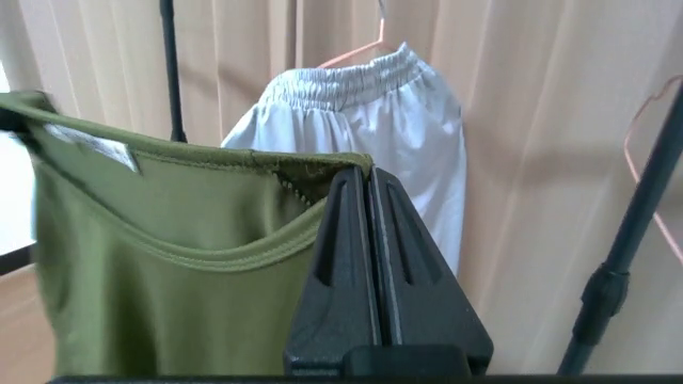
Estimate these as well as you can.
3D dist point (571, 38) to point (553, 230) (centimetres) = 29.0
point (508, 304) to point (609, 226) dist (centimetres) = 22.1
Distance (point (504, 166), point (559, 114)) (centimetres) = 10.8
